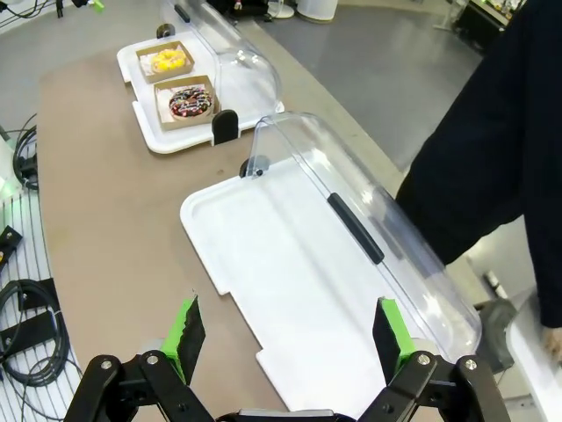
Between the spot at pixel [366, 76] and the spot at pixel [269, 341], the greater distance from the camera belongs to the spot at pixel [366, 76].
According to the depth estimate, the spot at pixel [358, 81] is 2.41 m from the camera.
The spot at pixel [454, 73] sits 2.96 m from the camera.
